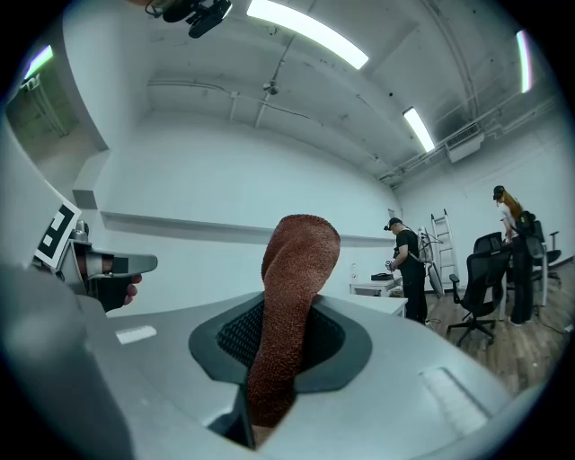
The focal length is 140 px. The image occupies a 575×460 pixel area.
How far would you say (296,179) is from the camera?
1805mm

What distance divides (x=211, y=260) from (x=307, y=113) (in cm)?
248.3

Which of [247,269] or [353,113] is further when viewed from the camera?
[353,113]

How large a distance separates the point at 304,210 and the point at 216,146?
138.2 centimetres

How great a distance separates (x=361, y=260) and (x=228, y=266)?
2.010 meters

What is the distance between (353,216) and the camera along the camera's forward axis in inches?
82.15

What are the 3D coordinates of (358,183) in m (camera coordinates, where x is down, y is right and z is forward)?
(-0.876, 1.420, 2.483)

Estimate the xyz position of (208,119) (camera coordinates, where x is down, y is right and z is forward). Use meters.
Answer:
(-1.549, -1.132, 1.491)

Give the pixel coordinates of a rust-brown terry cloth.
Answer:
(293, 296)

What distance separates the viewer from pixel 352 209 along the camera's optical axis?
6.999ft

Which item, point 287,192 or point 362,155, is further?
point 362,155

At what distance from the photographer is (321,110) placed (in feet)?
5.726

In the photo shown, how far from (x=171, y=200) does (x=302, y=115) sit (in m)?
1.934

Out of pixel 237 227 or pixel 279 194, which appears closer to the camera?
pixel 237 227

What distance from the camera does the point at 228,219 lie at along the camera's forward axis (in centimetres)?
126.8

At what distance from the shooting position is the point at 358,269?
195.2 cm

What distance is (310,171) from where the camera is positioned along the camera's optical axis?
1972 millimetres

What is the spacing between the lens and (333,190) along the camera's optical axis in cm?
206.9
